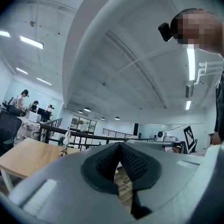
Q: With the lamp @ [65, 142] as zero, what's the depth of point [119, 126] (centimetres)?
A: 673 centimetres
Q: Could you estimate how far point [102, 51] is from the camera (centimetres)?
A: 181 centimetres
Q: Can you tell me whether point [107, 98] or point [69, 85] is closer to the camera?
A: point [69, 85]
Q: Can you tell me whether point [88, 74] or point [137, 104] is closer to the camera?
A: point [88, 74]
